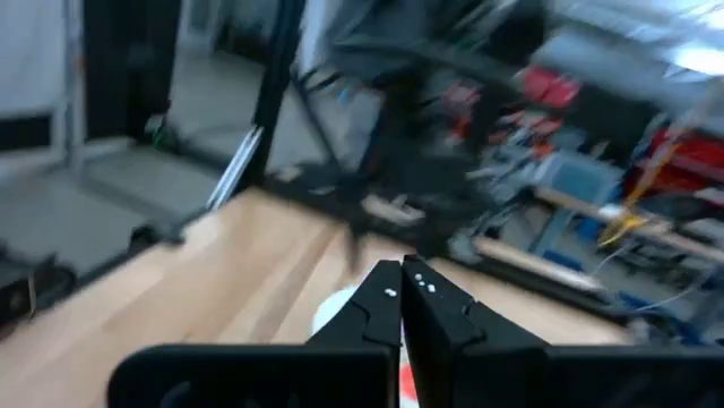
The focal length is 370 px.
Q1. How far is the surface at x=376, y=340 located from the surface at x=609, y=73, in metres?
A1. Approx. 4.13 metres

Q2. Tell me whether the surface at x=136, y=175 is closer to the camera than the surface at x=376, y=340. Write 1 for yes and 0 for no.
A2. 0

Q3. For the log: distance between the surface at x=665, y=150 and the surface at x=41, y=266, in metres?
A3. Approx. 3.96 metres

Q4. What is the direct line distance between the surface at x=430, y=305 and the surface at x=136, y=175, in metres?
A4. Approx. 2.51 metres

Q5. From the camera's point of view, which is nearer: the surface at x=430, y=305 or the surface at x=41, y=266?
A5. The surface at x=430, y=305

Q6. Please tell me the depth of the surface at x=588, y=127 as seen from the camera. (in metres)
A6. Approx. 3.25 metres

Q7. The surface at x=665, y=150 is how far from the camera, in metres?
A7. Approx. 3.04 metres

